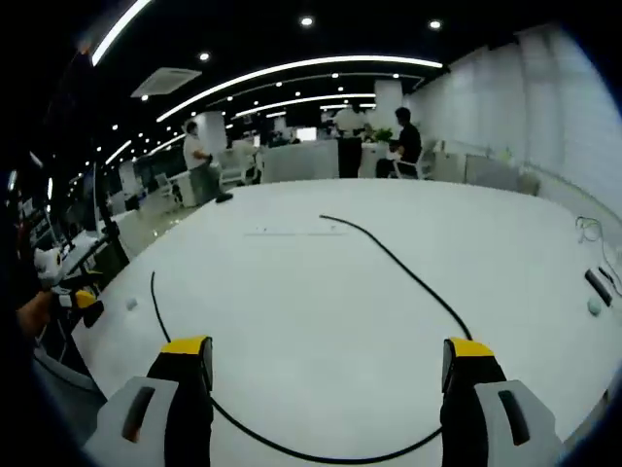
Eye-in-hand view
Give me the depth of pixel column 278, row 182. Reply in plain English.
In this image, the depth of pixel column 278, row 182 is roughly 1.26 meters.
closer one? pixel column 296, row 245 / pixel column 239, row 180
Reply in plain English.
Checking pixel column 296, row 245 against pixel column 239, row 180, the one with less depth is pixel column 296, row 245.
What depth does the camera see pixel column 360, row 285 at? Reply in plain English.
Pixel column 360, row 285 lies at roughly 0.36 meters from the camera.
